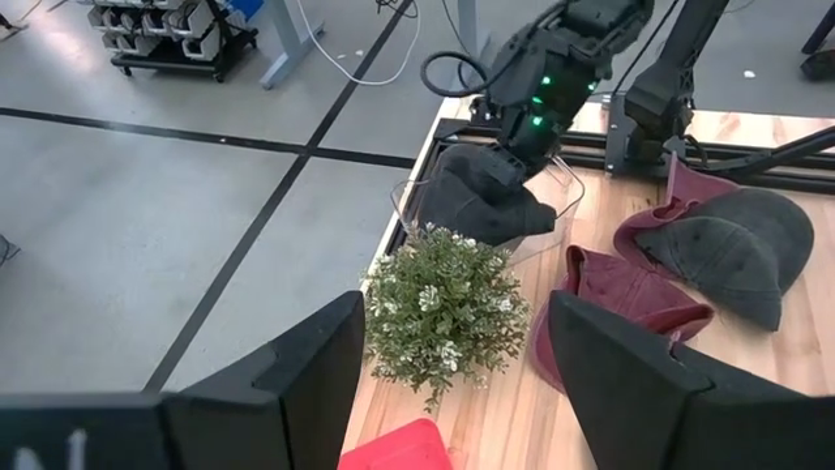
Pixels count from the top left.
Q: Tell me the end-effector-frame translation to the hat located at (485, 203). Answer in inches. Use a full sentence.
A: Move the gripper 2.8 inches right, 3.3 inches down and 16.6 inches forward.
